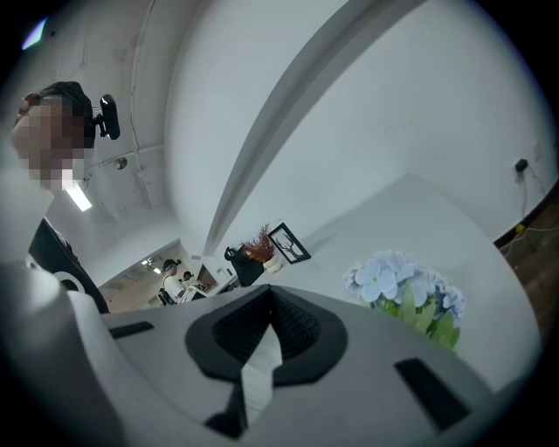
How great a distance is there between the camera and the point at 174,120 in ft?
3.603

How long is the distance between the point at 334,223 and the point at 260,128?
0.716 meters

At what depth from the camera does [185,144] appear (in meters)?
1.153

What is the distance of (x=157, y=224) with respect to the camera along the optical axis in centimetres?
242.4

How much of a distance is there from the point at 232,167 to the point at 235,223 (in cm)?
75.9

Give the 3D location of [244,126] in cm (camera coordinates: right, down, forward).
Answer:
(-18.0, -57.5, 66.9)

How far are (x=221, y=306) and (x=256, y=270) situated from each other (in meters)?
1.141

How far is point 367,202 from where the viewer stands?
1.911 feet

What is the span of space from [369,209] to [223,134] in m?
1.002

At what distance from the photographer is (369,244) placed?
317 millimetres

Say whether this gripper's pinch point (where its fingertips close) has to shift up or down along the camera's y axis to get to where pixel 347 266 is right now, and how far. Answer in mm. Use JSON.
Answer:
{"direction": "down", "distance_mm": 66}

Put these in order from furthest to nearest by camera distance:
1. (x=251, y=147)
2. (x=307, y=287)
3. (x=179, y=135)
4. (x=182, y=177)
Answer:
(x=182, y=177) > (x=179, y=135) > (x=251, y=147) > (x=307, y=287)

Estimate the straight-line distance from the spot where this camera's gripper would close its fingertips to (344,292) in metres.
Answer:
0.238

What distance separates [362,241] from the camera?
363 mm

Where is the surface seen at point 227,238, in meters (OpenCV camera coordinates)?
(-0.672, 0.225, 1.816)

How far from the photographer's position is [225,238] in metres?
1.859

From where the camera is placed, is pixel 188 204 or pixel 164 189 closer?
pixel 188 204

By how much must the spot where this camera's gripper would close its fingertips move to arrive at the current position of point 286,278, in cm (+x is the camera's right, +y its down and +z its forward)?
(5.8, 19.5, 46.0)

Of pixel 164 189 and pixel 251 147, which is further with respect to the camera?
pixel 164 189

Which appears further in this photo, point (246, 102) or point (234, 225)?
point (234, 225)

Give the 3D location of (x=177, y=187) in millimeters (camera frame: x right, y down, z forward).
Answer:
(-1565, -579, 1817)

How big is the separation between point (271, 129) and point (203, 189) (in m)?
0.972

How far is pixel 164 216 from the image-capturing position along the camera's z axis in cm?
258.9

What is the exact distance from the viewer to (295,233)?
3.310ft

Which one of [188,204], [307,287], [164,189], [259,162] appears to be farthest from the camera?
[164,189]

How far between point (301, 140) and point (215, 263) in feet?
9.319

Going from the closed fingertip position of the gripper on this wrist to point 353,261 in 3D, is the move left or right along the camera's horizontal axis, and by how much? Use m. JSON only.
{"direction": "right", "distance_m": 0.221}
